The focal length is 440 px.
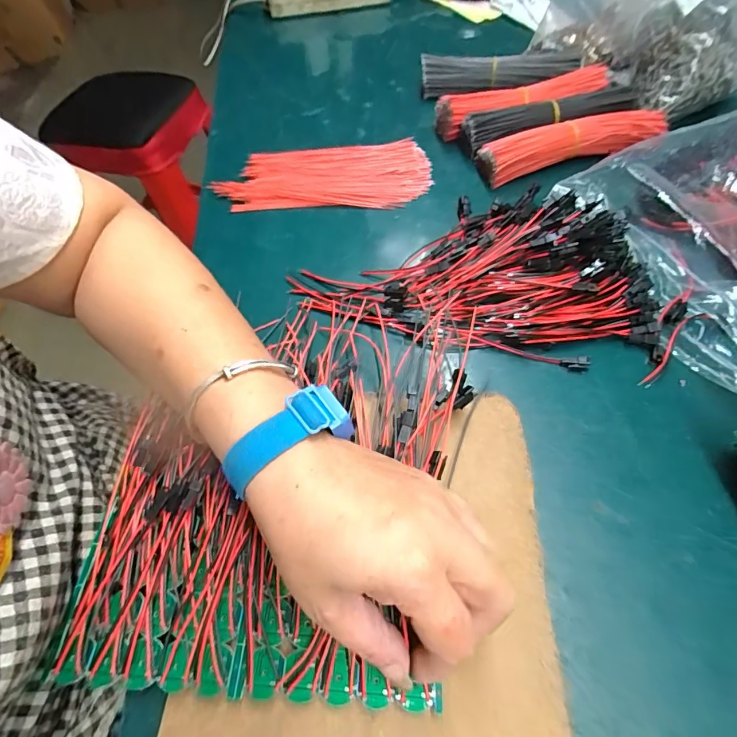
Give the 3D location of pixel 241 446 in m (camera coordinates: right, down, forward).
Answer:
(-0.058, 0.036, 0.202)

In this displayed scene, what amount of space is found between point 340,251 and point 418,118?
0.251m

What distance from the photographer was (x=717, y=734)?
0.203 m

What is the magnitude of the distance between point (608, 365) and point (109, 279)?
331mm

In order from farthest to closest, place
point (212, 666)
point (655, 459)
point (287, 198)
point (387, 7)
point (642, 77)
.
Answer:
point (387, 7)
point (642, 77)
point (287, 198)
point (655, 459)
point (212, 666)

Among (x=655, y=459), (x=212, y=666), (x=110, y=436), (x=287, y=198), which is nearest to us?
(x=212, y=666)

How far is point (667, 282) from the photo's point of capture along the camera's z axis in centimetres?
34.4

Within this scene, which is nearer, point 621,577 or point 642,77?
point 621,577

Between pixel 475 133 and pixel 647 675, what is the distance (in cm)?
45.6

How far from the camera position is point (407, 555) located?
172 mm

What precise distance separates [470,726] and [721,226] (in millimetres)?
400

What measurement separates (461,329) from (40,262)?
26.8 cm

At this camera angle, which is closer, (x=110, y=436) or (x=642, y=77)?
(x=110, y=436)

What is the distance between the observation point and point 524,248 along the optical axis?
337 mm

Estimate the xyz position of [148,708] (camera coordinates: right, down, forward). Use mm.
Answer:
(-110, 170, 220)

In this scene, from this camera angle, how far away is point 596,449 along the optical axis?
0.283 m

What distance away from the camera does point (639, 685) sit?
0.703 ft

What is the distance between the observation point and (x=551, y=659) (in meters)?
0.222

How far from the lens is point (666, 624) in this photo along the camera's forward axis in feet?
0.744

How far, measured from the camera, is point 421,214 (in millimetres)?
425

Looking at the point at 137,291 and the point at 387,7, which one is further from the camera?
the point at 387,7

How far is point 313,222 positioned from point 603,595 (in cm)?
36.7

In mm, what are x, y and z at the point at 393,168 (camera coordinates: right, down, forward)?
(25, -205, 449)
